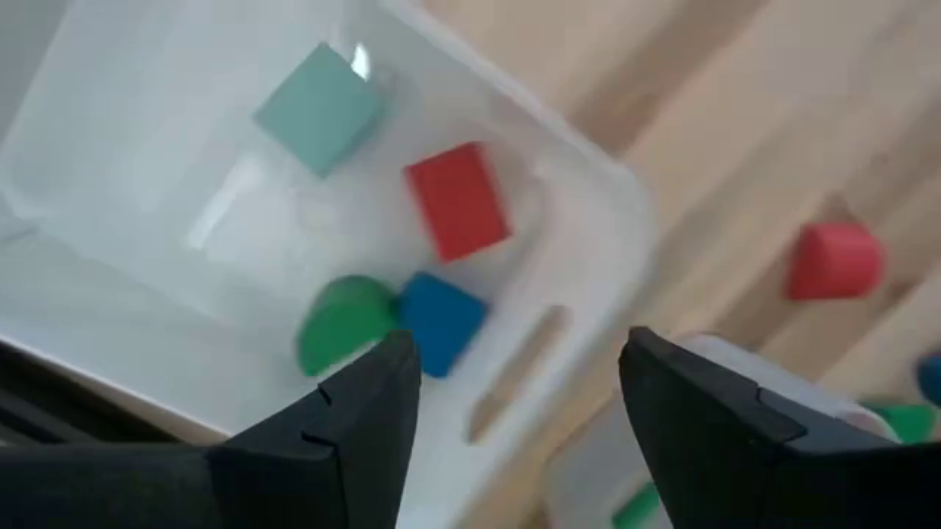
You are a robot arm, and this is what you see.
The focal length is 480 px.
[request] gripper aperture needed for the teal cube at x=319, y=108?
A. 6 centimetres
B. 3 centimetres
C. 2 centimetres
[reply] B.
